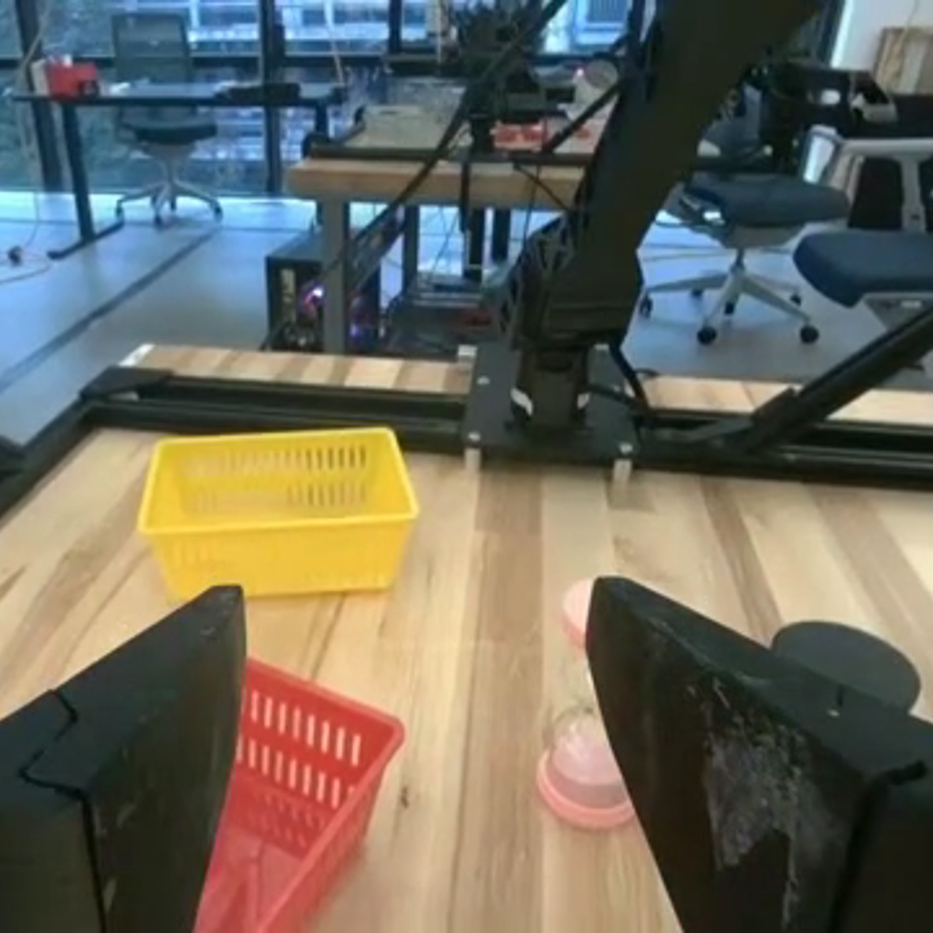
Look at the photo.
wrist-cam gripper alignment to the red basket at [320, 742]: Left 2.3 centimetres, down 16.3 centimetres.
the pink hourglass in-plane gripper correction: Right 8.3 centimetres, down 17.7 centimetres.
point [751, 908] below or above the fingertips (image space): Below.
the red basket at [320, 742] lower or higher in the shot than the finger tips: Lower.
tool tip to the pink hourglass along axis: 18.3 centimetres.
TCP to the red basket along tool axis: 18.6 centimetres.
